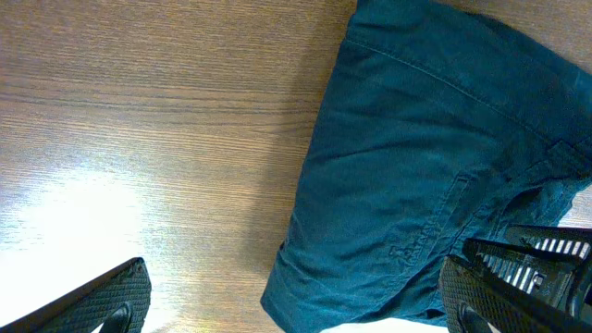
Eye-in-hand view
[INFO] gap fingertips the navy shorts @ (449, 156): 0.210 m
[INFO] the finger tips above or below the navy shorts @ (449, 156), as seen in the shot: below
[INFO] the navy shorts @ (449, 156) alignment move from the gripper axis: 0.130 m to the right / 0.032 m down
